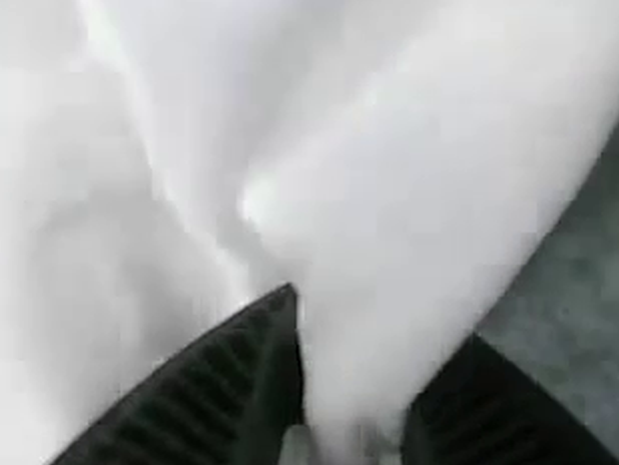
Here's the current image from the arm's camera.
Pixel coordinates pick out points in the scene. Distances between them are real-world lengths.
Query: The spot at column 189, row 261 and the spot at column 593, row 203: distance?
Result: My estimate is 2.5 inches.
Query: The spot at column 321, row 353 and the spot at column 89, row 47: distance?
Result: My estimate is 2.2 inches.
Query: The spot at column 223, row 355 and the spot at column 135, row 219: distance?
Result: My estimate is 1.4 inches.
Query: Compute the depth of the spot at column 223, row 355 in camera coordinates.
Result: Maybe 4.5 inches.
